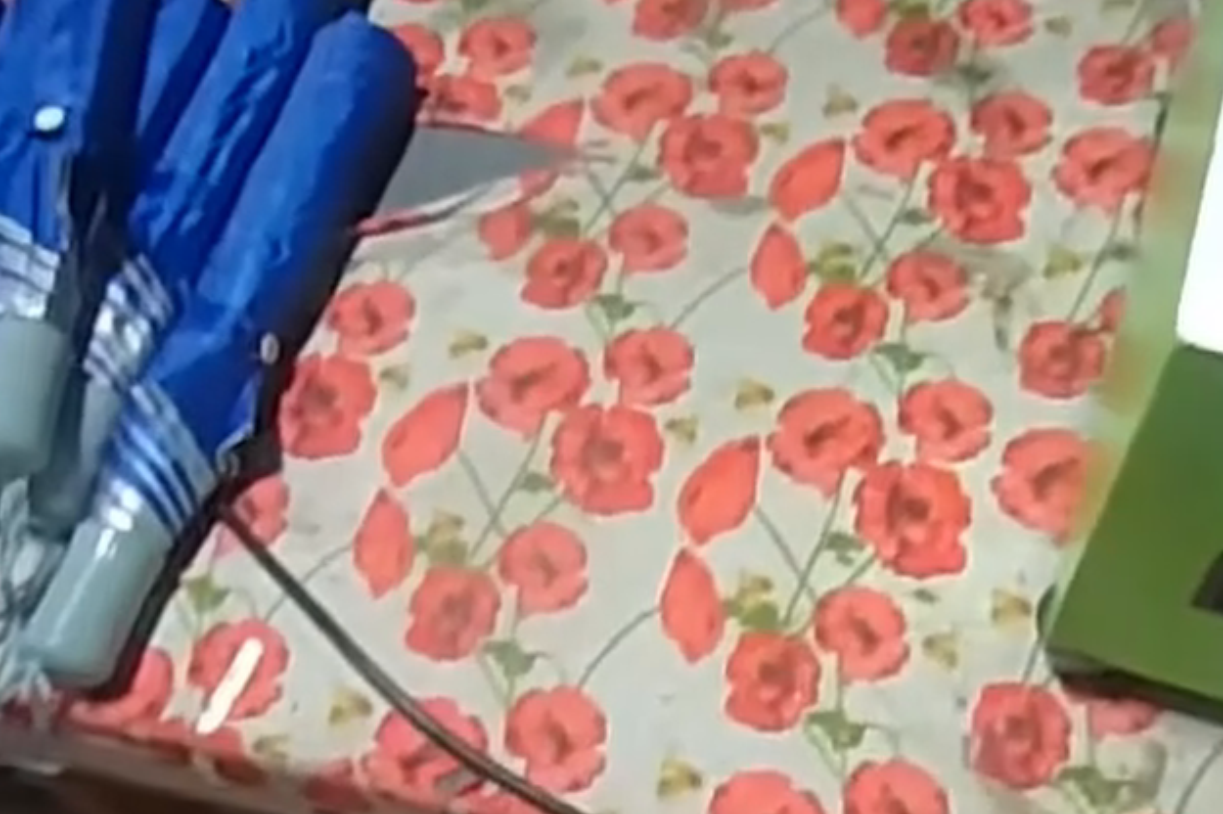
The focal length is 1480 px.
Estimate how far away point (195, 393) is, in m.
0.65
